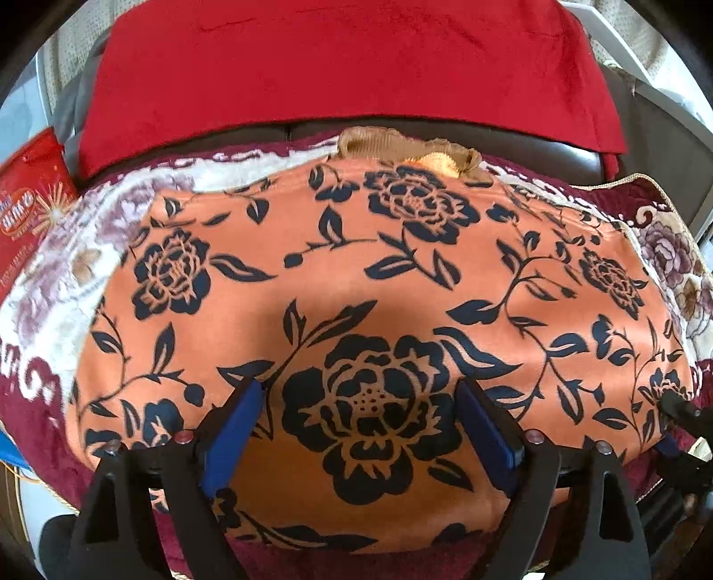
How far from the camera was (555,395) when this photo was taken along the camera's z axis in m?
0.10

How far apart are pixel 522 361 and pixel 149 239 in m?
0.27

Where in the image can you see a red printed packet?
(27, 219)

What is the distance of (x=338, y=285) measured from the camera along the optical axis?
0.468 feet

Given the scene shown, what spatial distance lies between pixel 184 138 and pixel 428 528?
0.59m

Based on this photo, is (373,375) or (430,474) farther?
(373,375)

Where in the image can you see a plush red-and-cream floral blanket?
(67, 250)

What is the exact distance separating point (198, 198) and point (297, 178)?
96mm

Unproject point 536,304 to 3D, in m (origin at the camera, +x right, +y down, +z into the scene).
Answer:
(0.106, 0.001, 0.132)

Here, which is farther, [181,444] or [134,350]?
[134,350]

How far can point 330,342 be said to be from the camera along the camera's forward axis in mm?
128

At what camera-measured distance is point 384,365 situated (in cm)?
12.0

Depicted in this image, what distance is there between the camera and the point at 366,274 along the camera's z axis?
144 mm

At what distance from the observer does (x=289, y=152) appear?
30.8 cm

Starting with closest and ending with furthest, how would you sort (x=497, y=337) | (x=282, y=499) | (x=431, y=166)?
1. (x=282, y=499)
2. (x=497, y=337)
3. (x=431, y=166)

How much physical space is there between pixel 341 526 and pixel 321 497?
0.051 ft

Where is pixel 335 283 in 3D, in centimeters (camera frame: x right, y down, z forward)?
(-0.9, -1.1, 14.4)

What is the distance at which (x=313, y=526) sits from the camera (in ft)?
0.27

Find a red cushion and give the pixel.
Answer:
(339,63)

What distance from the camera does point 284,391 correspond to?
0.388ft
